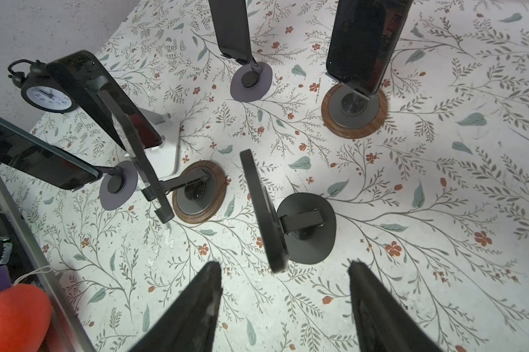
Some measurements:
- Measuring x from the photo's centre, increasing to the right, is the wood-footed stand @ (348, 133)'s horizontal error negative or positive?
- Positive.
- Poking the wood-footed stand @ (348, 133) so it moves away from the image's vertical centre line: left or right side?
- Left.
